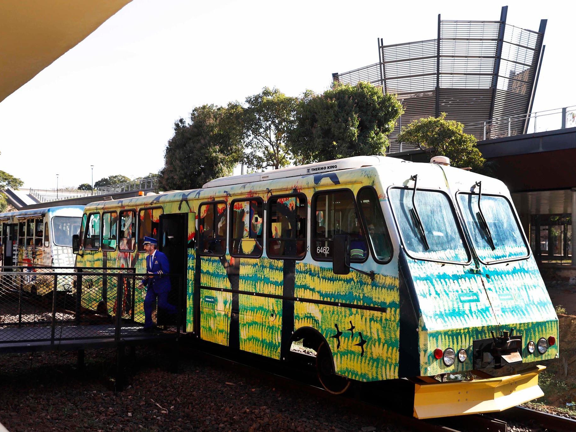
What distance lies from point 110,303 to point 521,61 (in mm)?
27557

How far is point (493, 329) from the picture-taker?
6188 millimetres

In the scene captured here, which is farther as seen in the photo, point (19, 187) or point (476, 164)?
point (19, 187)

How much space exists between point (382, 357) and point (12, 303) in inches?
235

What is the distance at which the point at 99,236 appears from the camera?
12.9m

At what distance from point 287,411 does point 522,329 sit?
2958mm

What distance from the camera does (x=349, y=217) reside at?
6714 mm

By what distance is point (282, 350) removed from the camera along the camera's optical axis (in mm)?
7535

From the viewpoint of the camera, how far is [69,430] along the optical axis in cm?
639

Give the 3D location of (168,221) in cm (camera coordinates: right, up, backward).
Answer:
(-223, -10, -1042)

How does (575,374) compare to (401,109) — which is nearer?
(575,374)

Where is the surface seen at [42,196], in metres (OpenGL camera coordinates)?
(-28.77, 2.30, -65.30)

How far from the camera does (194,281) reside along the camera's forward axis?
942 centimetres

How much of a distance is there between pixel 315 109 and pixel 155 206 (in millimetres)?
12197

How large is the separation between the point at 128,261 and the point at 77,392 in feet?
12.8

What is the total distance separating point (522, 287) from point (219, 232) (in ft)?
14.8

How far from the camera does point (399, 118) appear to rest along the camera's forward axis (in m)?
26.5

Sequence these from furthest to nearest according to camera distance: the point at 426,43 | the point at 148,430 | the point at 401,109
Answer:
the point at 426,43
the point at 401,109
the point at 148,430

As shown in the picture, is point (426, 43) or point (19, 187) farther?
point (19, 187)

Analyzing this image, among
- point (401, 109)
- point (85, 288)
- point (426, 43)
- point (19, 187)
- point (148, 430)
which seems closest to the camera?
point (148, 430)

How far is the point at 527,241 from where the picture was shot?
25.1 ft

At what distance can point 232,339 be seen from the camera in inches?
335

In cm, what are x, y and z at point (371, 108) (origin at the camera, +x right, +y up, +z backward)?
(323, 414, -2166)
